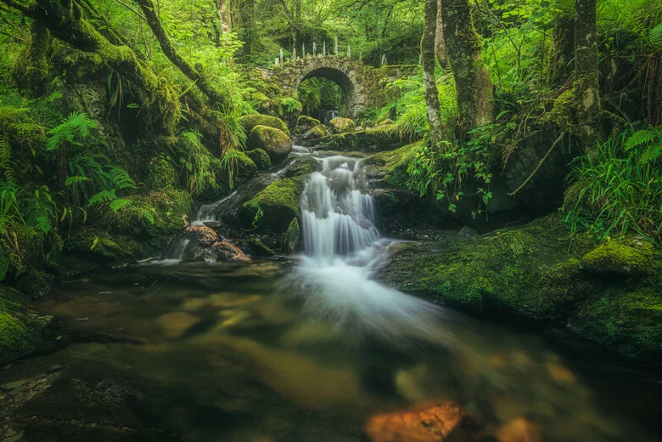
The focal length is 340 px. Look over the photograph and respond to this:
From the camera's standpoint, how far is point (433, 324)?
13.0 feet

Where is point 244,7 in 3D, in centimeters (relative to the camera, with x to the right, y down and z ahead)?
(-459, -1140, 1837)

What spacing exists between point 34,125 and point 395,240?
603 cm

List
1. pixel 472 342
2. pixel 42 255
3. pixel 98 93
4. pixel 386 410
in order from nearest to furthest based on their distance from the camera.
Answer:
pixel 386 410, pixel 472 342, pixel 42 255, pixel 98 93

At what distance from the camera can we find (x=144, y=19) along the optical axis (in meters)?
6.44

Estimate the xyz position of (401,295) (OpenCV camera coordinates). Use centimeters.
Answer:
(94, 99, 460)

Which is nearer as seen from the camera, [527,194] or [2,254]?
[2,254]

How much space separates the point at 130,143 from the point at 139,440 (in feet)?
18.8

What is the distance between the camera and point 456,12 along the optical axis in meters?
5.27

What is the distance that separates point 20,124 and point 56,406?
416 centimetres

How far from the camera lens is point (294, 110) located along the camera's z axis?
16.9m

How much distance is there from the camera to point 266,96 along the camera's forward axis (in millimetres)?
14603

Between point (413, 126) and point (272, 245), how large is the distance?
188 inches

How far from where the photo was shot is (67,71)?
5496mm

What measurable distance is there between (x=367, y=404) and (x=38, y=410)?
2215 millimetres

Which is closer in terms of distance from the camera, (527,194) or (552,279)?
(552,279)

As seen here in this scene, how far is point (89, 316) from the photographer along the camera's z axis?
3.66 metres

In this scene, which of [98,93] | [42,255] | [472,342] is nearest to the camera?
[472,342]

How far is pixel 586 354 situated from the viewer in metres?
3.20

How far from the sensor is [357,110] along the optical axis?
59.0 ft

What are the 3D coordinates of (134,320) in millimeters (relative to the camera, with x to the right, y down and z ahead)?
(-2118, 1066, 3701)

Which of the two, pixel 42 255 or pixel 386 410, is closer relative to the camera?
pixel 386 410

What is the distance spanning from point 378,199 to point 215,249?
349cm
